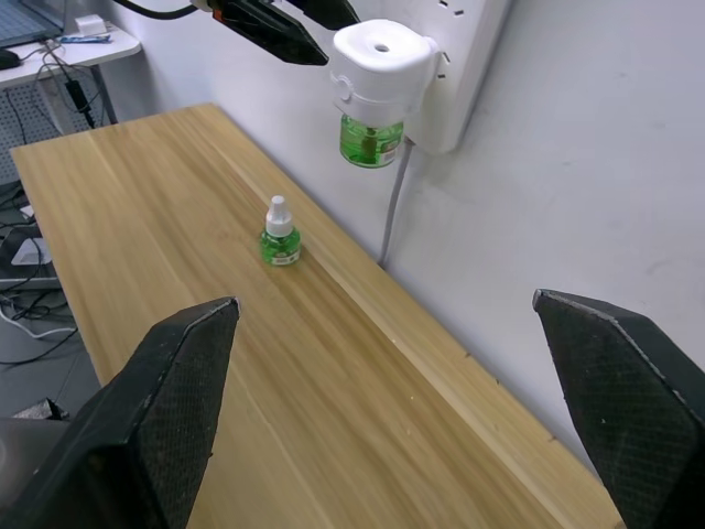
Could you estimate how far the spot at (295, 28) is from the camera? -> 26.1 cm
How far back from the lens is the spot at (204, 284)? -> 41.5 cm
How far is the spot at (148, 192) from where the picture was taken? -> 50.1 cm
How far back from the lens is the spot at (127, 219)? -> 46.6 cm
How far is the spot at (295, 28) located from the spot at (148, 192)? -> 32.2 cm
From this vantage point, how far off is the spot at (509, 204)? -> 30.2 cm
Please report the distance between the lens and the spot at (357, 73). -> 24.3 cm
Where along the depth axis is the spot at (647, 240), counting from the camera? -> 23.4 cm
